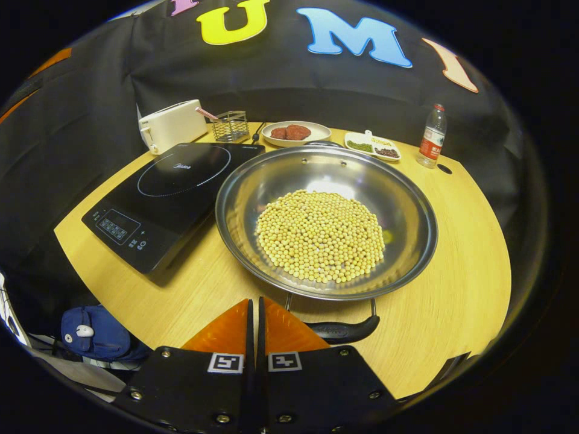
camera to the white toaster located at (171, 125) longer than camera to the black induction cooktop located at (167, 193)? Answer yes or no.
Yes
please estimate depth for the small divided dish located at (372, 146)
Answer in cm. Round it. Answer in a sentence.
In camera coordinates, the small divided dish located at (372, 146) has a depth of 50 centimeters.
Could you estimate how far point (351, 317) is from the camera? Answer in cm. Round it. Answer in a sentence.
Seen from the camera, point (351, 317) lies at a depth of 19 centimeters.
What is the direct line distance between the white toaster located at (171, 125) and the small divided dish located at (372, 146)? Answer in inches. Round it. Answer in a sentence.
The vector from the white toaster located at (171, 125) to the small divided dish located at (372, 146) has a length of 23 inches.
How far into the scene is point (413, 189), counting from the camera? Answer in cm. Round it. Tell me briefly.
The z-distance from the camera to point (413, 189) is 25 centimeters.
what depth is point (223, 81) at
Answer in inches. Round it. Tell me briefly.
Point (223, 81) has a depth from the camera of 22 inches.
